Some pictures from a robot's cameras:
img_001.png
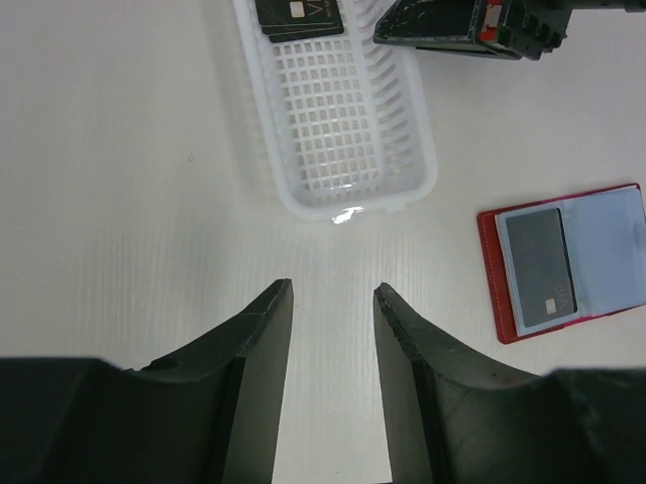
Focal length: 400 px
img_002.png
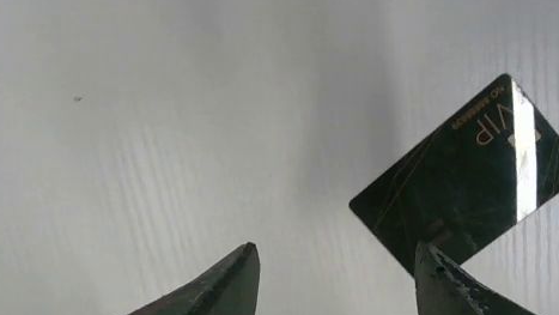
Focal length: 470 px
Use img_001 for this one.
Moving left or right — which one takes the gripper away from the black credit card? Left
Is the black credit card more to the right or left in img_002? Right
